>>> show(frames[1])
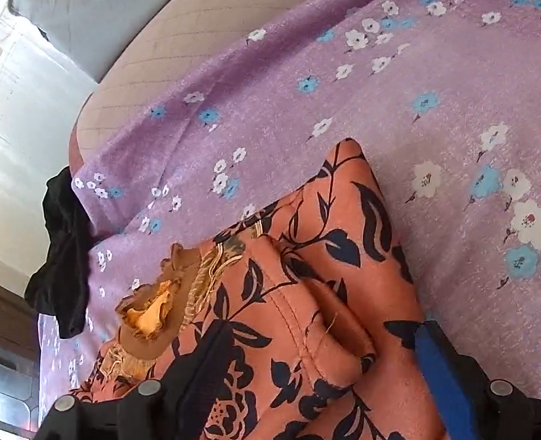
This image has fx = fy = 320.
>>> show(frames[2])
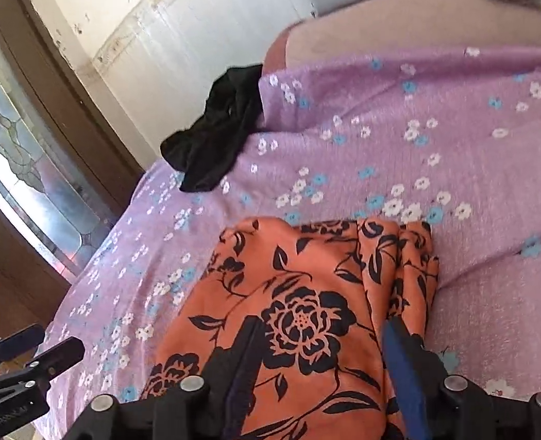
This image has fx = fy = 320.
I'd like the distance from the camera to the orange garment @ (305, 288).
22.7 centimeters.
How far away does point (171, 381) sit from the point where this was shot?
21.9 centimeters.
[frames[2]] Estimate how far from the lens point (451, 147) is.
34.2 centimeters.
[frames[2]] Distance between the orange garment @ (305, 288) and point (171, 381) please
13.1 centimeters.
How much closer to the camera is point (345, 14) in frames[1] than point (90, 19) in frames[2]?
64.7 centimeters.
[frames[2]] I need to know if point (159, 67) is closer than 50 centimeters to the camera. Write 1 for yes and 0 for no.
0
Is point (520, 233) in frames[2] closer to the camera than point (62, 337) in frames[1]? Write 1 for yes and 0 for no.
1
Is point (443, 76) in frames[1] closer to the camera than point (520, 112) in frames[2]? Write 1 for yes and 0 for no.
1
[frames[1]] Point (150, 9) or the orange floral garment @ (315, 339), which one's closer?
The orange floral garment @ (315, 339).
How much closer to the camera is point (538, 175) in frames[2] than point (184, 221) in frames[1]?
12.3 centimeters.
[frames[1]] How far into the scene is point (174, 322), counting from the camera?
26.0 centimeters.
